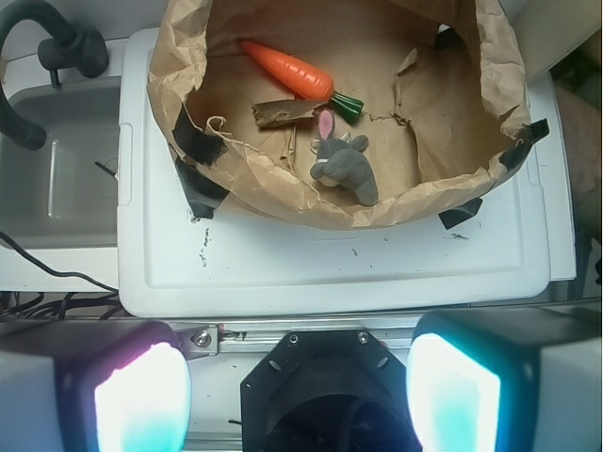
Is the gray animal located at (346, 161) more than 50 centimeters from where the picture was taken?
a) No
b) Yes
a
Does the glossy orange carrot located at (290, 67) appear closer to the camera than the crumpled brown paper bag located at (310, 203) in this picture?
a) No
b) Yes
a
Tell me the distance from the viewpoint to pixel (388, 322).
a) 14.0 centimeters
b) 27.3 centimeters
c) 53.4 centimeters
b
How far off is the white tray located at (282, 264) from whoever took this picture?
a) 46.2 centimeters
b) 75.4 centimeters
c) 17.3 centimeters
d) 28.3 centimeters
d
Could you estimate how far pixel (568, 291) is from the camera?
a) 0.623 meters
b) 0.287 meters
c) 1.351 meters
b
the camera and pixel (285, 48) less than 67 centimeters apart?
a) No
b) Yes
b
